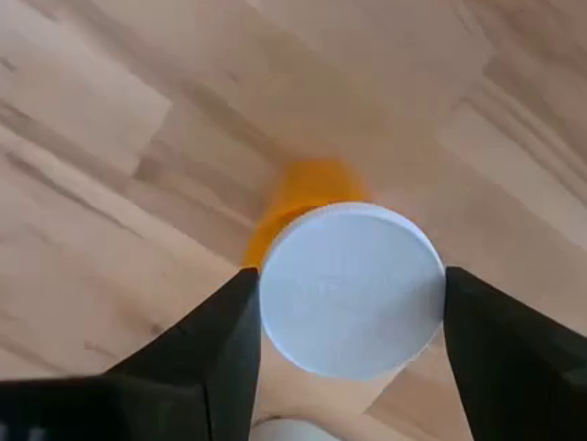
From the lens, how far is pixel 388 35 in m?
0.156

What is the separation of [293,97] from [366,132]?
1.20 inches

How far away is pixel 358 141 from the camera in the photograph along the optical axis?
0.169m

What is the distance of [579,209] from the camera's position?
17.4 cm

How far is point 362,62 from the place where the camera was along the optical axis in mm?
160

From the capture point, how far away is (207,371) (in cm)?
6.8

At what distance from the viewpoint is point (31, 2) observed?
158 millimetres

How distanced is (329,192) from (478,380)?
9.2 cm

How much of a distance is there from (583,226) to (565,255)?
0.045 ft

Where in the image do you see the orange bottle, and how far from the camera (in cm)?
[350, 288], 10.0 cm

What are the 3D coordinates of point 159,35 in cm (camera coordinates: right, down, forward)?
(-4.8, -6.6, 16.0)

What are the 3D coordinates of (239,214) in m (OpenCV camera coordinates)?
(-0.021, -0.002, 0.181)

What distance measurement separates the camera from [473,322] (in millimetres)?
85

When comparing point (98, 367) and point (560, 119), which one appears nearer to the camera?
point (560, 119)

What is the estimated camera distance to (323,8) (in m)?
0.154

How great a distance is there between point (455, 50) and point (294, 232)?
104mm

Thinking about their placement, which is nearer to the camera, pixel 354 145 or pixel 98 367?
pixel 354 145

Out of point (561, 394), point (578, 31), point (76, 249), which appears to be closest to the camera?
point (561, 394)
